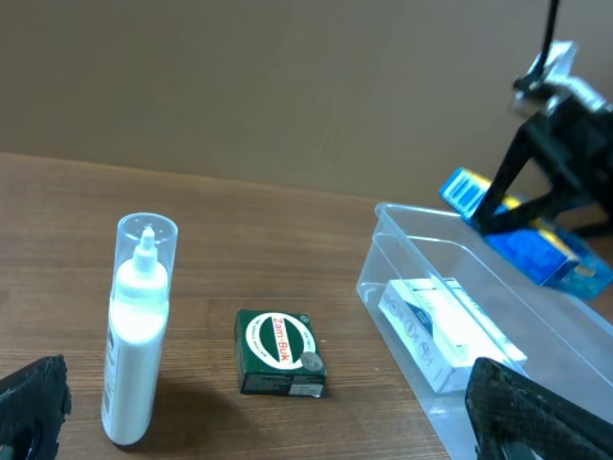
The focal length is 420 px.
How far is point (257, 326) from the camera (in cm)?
32.6
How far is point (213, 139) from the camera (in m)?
0.58
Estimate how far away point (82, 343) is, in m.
0.31
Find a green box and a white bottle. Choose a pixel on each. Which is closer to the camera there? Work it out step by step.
Green box: at (282, 369), depth: about 29.9 cm
White bottle: at (139, 291), depth: about 20.3 cm
Comparison: 20.3 < 29.9
Closer to the camera: white bottle
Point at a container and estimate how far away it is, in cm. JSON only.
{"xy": [589, 363], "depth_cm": 31.9}
